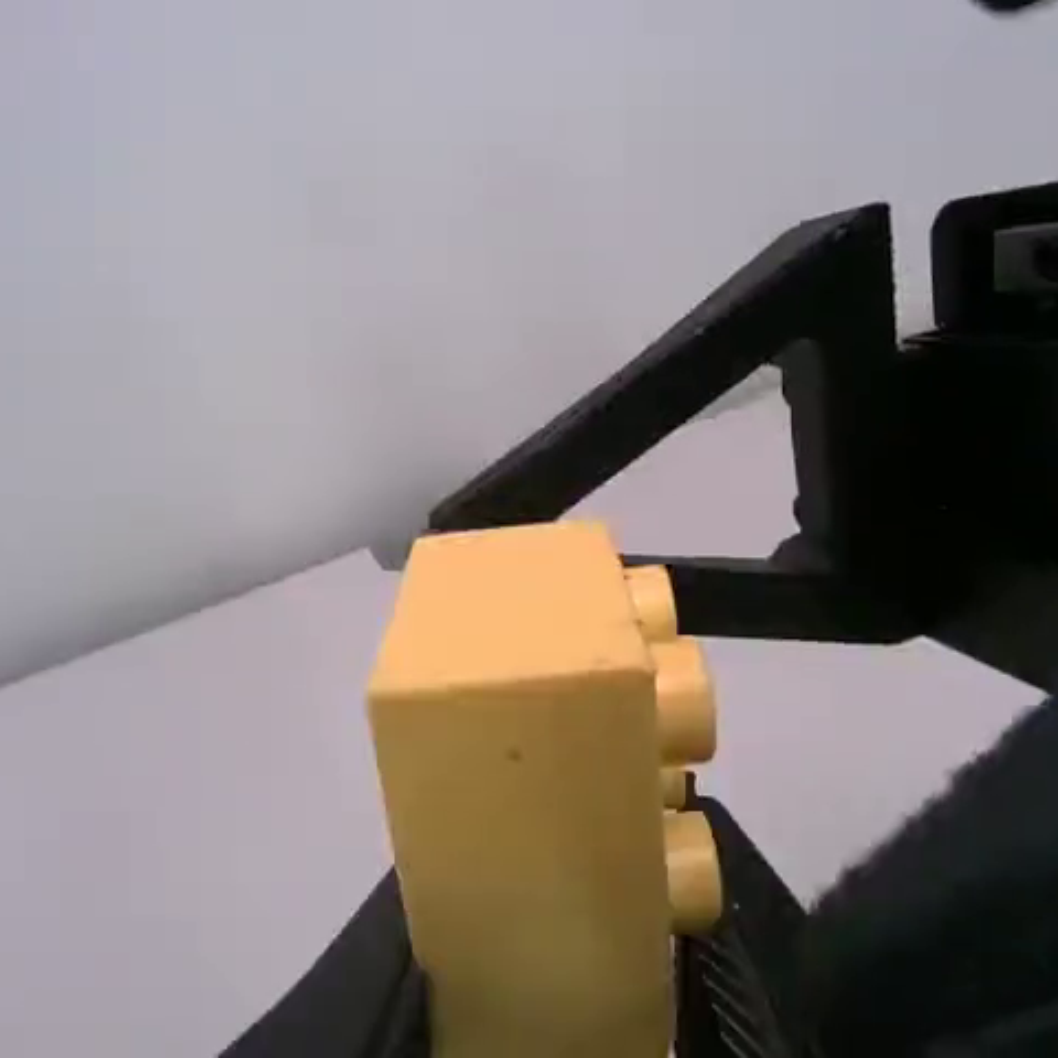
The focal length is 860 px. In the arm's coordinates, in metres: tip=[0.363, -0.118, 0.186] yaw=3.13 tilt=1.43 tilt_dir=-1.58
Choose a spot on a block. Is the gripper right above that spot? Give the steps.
Block: at (521, 818)
Spot straight below the gripper: (576, 849)
Gap right in the image ≈ -0.003 m
Gap up in the image ≈ -0.021 m (measured parallel to the ground, though from here the point appears above the landing spot)
Image right, in the arm's axes = (cos(yaw), sin(yaw)) = (cos(3.13), sin(3.13)) = (-1.000, 0.012)
Image up, in the arm's axes = (-sin(yaw), cos(yaw)) = (-0.012, -1.000)
Move = gap right × image right + gap up × image up = -0.003 × (-1.000, 0.012) + (-0.021) × (-0.012, -1.000) = (0.003, 0.021) m
Goal = tip + move = (0.363, -0.118) + (0.003, 0.021) = (0.366, -0.097) m
Length of the move = √(0.003² + 0.021²) = 0.021 m
Lined up (within 0.02 m)? 0.021 ≥ 0.02, so no
